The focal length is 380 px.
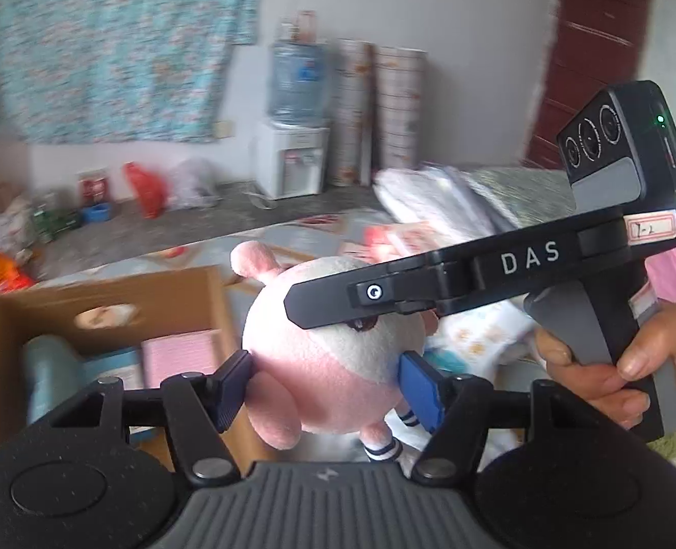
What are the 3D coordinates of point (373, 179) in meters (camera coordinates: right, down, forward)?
(0.203, -0.539, 2.121)

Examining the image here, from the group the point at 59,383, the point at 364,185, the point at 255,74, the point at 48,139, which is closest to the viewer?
the point at 59,383

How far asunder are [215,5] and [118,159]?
2.850 feet

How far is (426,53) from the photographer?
6.363 feet

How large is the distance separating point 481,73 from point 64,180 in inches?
101.00

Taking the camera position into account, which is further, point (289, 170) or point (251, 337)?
point (289, 170)

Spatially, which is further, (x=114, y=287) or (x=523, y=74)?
(x=523, y=74)

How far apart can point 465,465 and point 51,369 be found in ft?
1.345

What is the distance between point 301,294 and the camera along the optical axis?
12.9 cm

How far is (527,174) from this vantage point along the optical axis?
86.2 centimetres

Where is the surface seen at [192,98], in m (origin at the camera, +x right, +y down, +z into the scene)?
(-0.685, -0.834, 1.578)

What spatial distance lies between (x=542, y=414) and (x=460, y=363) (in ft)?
1.313

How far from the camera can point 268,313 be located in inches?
5.53

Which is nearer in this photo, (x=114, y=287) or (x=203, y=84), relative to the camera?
(x=114, y=287)

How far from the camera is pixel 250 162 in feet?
6.346

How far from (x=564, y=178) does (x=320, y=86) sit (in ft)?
3.906

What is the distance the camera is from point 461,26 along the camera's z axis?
1912mm

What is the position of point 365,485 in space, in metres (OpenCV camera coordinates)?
(0.005, 0.035, 0.057)

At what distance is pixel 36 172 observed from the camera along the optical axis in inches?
53.88

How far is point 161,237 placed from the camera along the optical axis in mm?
1489

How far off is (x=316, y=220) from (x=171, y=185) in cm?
123.7

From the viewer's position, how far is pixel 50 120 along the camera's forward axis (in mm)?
1266

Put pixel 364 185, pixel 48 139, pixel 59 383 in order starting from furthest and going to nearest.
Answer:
pixel 364 185
pixel 48 139
pixel 59 383
